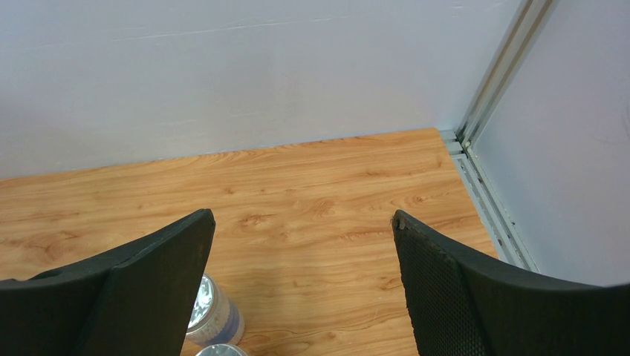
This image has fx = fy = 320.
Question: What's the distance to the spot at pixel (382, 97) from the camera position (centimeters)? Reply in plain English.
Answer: 54.0cm, roughly.

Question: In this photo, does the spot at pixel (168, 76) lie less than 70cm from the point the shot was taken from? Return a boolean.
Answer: true

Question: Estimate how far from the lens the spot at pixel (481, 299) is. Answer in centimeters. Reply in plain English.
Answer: The depth is 6.8cm.

